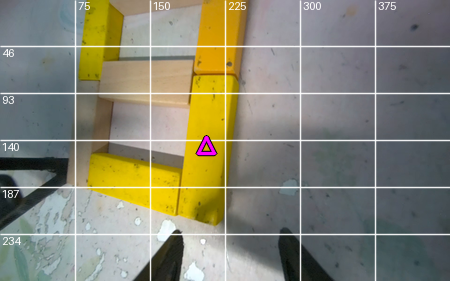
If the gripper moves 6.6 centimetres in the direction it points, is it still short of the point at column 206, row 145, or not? No.
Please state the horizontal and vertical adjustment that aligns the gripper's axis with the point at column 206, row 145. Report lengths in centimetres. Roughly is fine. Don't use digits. Left: one centimetre and up: four centimetres.
